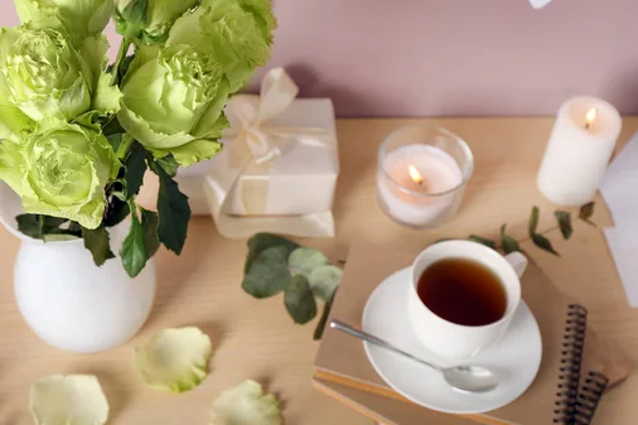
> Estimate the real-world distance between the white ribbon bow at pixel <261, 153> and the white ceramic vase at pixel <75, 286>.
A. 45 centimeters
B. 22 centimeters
B
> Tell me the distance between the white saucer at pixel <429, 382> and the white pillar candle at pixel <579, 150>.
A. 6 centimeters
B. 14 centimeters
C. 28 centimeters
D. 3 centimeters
C
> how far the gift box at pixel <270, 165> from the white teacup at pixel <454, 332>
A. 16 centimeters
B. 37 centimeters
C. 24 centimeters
C
